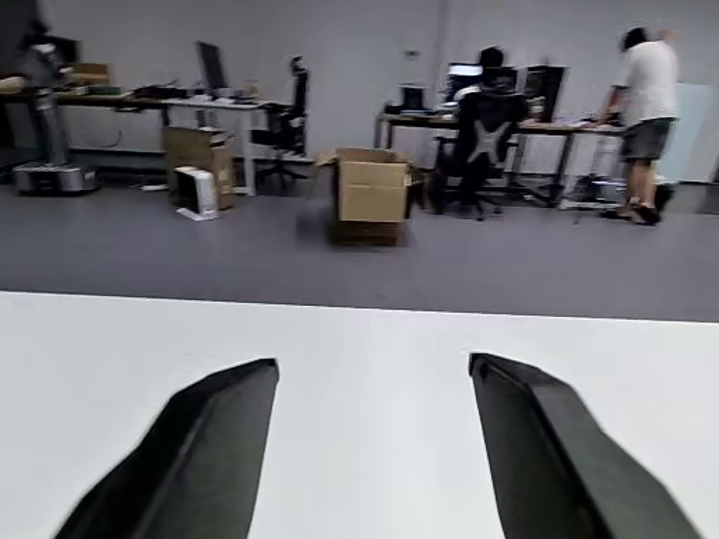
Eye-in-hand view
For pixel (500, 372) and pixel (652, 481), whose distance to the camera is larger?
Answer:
pixel (500, 372)
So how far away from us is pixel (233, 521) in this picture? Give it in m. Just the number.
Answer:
0.072
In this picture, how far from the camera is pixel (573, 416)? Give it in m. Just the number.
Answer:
0.061
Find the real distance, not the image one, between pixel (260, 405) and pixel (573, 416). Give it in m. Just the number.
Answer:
0.062
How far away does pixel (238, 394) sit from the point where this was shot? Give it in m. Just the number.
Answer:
0.076
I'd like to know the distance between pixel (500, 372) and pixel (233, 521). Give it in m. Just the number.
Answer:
0.055
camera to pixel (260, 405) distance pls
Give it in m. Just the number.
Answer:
0.091
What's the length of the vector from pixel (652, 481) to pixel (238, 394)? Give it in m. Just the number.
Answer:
0.066
